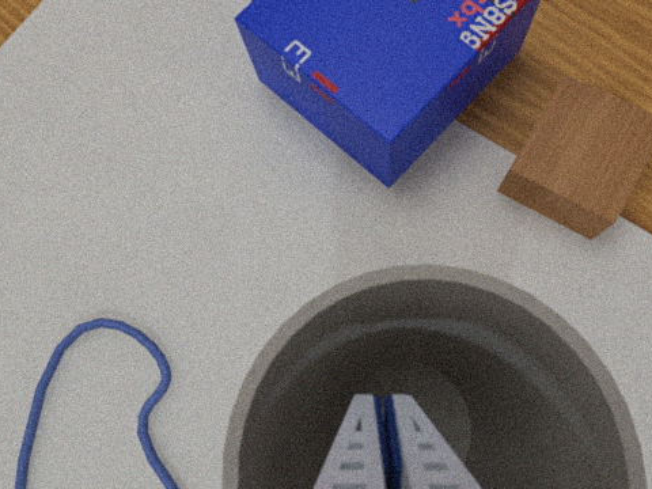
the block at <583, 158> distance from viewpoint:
19.6 cm
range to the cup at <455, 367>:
17.9 cm
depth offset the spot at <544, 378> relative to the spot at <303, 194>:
-10.8 cm
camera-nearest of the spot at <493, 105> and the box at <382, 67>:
The box at <382, 67>
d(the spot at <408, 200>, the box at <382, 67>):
5.7 cm
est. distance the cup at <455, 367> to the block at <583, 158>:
9.0 cm
